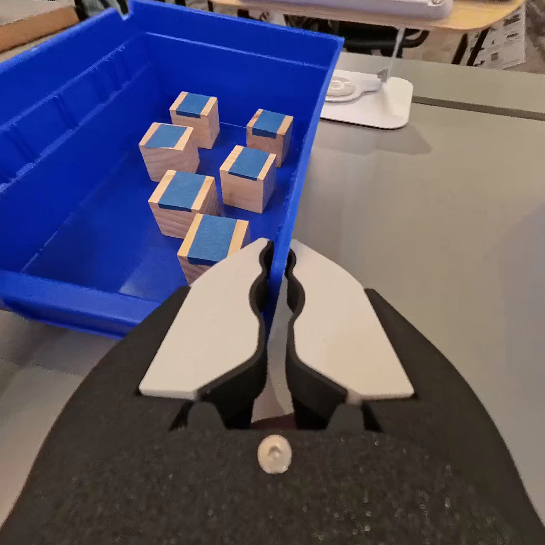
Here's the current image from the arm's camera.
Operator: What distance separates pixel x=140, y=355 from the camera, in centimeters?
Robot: 7.3
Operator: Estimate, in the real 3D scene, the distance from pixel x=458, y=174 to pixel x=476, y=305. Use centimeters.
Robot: 16.8
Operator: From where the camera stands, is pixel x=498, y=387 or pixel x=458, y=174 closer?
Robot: pixel x=498, y=387
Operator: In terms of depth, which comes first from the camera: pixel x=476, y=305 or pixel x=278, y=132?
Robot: pixel x=476, y=305
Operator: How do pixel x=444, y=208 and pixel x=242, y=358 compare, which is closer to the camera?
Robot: pixel x=242, y=358
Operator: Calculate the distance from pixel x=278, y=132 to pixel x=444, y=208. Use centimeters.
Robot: 17.7
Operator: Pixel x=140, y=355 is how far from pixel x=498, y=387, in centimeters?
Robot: 20.7
